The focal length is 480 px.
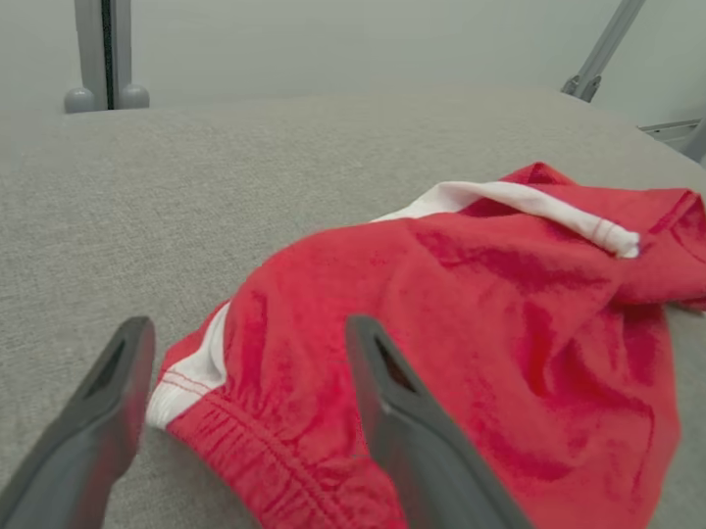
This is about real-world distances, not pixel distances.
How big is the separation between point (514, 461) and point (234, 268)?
0.140 meters

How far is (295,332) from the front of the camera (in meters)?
0.147

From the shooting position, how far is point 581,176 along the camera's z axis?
1.370ft

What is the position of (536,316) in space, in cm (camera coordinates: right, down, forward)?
(7.3, 2.2, 21.0)

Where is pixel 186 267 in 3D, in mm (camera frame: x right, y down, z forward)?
(-77, 1, 217)

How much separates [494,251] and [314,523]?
5.31 inches

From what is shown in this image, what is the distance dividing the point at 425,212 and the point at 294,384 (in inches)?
6.30

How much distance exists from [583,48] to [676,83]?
42.5cm

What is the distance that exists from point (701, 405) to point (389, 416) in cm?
24.7

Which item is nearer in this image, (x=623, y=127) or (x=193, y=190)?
(x=193, y=190)

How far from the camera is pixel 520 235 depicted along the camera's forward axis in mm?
221

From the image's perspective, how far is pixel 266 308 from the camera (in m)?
0.155

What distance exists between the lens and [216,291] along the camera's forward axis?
21.1 cm

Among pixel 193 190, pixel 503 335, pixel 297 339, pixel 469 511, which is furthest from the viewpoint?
pixel 193 190

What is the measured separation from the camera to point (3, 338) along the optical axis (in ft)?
0.535

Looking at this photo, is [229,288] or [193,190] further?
[193,190]

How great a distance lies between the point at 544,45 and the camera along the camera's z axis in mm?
1049

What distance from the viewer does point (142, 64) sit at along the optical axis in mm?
616

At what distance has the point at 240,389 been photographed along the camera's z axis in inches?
5.36

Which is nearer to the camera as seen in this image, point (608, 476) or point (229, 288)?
point (608, 476)

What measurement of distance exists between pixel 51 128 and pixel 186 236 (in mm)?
149

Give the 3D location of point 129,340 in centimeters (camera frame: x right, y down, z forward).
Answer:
(-4.3, 1.5, 8.7)

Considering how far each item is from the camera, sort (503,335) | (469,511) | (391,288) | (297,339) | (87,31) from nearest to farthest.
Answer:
(469,511)
(297,339)
(391,288)
(503,335)
(87,31)
